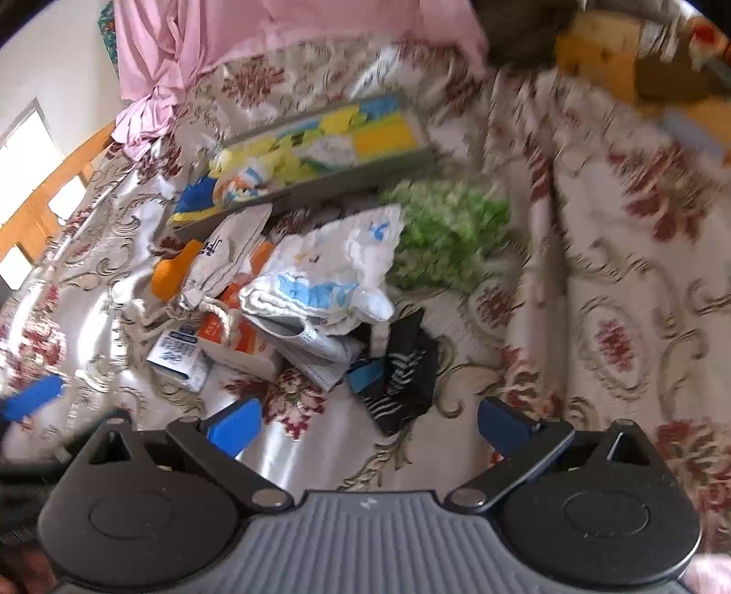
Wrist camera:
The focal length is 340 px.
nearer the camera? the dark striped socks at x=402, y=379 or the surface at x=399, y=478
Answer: the surface at x=399, y=478
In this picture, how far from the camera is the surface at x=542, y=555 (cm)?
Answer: 3.6 cm
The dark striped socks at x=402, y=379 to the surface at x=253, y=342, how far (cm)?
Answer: 12.4 cm
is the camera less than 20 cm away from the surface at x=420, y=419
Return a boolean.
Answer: false
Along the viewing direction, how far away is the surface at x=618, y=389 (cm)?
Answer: 19.4 cm
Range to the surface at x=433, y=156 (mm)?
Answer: 345 mm
